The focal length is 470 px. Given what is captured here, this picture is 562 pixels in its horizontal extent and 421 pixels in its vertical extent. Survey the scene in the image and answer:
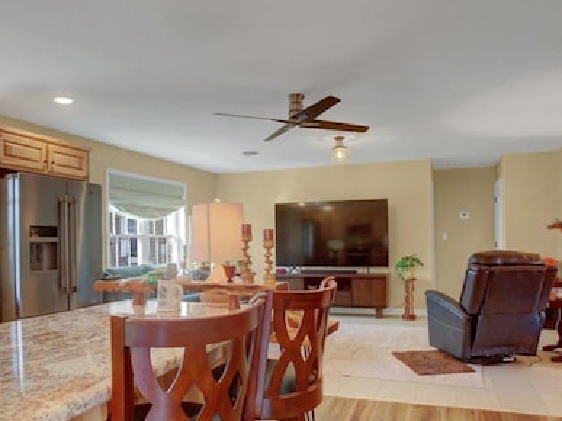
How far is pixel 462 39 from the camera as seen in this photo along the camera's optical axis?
3043 mm

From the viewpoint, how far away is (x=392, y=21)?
278 cm

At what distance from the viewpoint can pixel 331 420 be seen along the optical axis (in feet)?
9.87

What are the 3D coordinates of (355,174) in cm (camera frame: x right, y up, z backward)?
(119, 56, -769)

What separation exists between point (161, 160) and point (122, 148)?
0.85m

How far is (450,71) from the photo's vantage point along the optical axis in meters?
3.58

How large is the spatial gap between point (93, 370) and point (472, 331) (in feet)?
12.7

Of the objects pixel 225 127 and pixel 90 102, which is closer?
pixel 90 102

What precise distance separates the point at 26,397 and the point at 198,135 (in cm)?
469

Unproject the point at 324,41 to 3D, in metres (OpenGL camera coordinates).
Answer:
(0.27, 1.04, -3.02)

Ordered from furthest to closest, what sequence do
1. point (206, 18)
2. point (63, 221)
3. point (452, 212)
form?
1. point (452, 212)
2. point (63, 221)
3. point (206, 18)

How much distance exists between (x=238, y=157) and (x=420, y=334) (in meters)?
3.43

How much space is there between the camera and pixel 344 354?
15.4ft

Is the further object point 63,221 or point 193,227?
point 63,221

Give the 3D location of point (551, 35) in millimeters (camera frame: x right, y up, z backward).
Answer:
(1650, 1060, -3000)

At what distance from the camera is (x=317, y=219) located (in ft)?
24.7

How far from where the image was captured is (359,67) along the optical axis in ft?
11.3

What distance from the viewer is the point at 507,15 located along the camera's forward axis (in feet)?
8.98

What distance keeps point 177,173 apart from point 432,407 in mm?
5234

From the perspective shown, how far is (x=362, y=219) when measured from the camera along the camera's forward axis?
24.0 feet

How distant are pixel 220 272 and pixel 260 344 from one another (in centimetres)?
107

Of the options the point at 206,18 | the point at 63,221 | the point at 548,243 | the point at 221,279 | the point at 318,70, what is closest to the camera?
the point at 221,279

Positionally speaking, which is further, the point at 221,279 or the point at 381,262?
the point at 381,262
